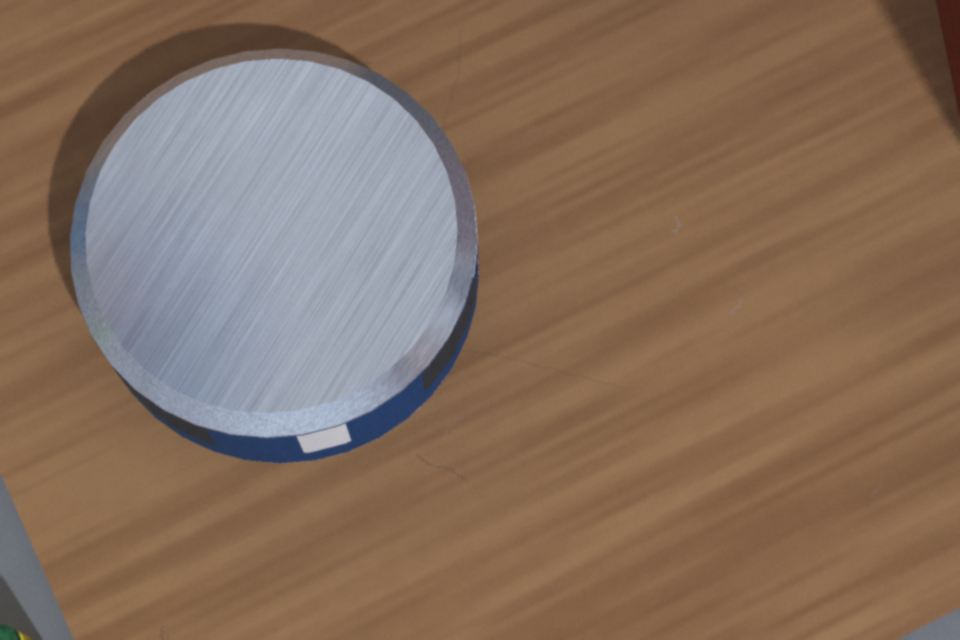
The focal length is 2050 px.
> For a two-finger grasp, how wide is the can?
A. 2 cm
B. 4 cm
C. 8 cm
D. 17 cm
C
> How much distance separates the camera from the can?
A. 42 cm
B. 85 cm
A
